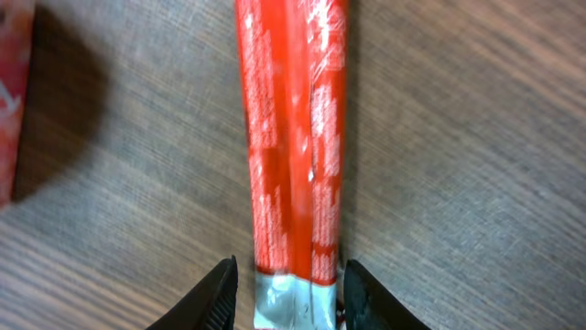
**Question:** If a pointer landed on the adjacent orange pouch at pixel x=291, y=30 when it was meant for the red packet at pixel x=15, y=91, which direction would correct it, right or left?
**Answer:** left

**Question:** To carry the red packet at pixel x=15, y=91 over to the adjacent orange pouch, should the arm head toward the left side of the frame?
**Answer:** no

